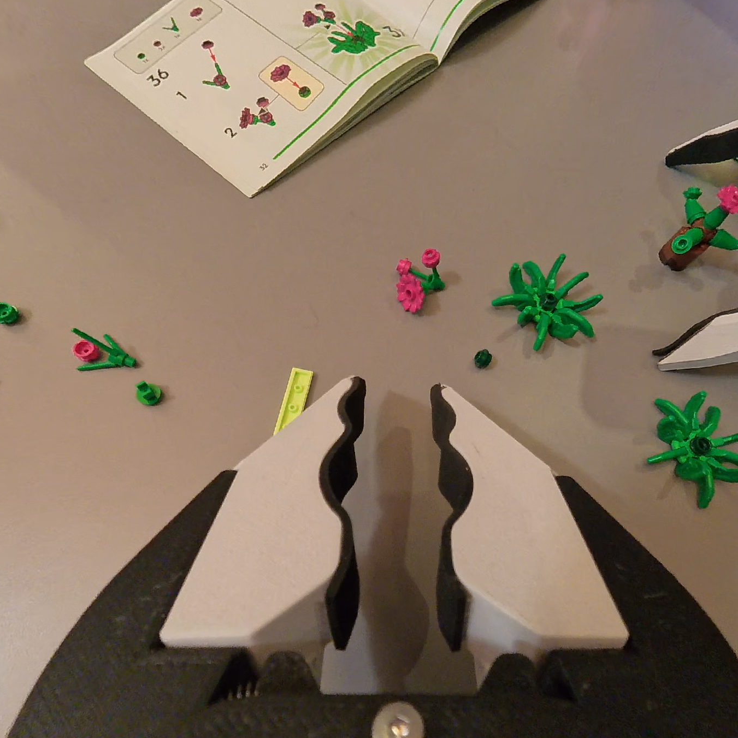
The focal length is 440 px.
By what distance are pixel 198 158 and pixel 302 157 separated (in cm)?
4.6

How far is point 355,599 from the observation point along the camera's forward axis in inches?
4.35

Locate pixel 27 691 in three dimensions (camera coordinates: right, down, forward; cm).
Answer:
(-9.5, 9.1, 12.0)

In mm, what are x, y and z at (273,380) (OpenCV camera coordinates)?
(-35, 6, 171)

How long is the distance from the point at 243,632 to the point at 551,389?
0.511 ft

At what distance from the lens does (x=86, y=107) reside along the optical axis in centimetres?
22.3

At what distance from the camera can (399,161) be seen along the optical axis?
0.230 metres

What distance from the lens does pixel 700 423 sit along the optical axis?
0.176 meters

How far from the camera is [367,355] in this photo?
18.0 cm

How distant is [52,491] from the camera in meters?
0.147

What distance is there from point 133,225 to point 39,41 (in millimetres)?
112

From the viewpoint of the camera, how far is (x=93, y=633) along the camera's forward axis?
6.2cm

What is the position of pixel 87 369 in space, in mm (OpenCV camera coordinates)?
(-98, 2, 166)

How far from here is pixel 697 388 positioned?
0.609 ft

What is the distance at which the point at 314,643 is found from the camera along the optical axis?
0.066 meters

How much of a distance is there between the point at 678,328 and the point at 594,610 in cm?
18.8
